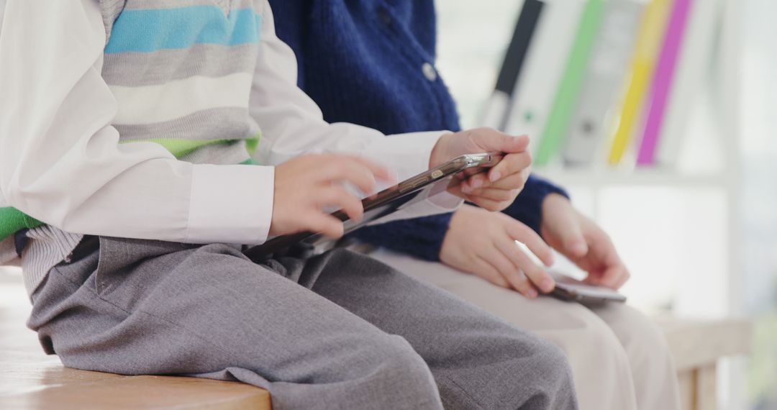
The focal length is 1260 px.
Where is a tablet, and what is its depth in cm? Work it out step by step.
Pixel: (388, 199)
Edge pixels: (251, 257), (501, 155)
Size in the image = √((501 − 251)² + (257 − 155)²) = 270 px
True size ≈ 23.5 cm
Distance from the camera = focal length × true size ÷ size in the image = 1260 × 23.5 ÷ 270 = 109.7 cm
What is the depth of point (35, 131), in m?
0.990
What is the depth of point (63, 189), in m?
0.994
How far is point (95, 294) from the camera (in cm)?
105.8
